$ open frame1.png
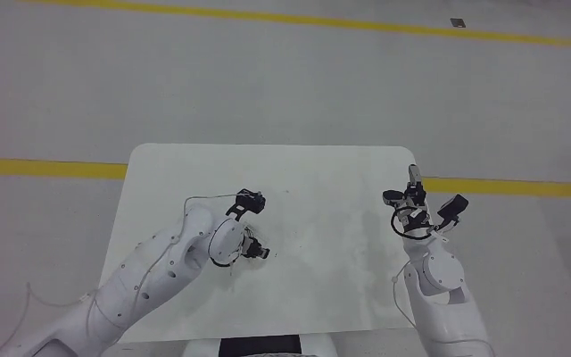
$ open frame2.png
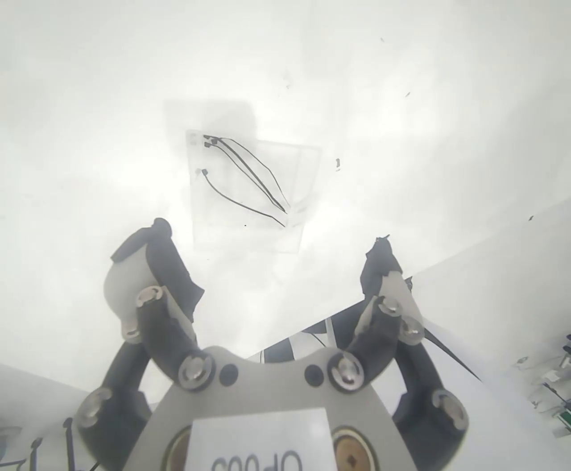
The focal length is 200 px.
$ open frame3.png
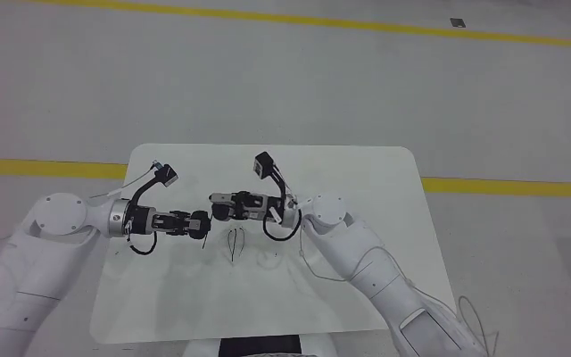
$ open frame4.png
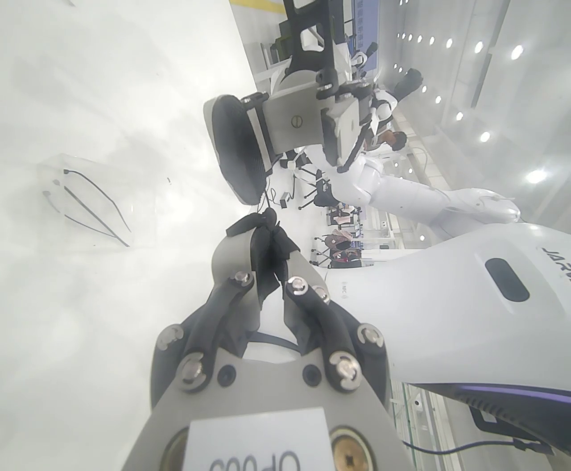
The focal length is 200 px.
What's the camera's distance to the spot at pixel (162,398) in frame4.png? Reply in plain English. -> Its depth is about 5.6cm.
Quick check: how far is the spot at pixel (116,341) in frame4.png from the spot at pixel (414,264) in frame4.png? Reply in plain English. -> About 48.5cm.
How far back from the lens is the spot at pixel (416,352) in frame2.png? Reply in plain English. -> It's roughly 7.8cm from the lens.
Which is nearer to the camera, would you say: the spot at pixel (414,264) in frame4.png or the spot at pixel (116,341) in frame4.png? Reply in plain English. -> The spot at pixel (116,341) in frame4.png.
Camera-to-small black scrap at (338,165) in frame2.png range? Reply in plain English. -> The depth is 19.2cm.
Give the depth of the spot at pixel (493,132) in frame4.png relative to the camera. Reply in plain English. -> Approximately 383.1cm.
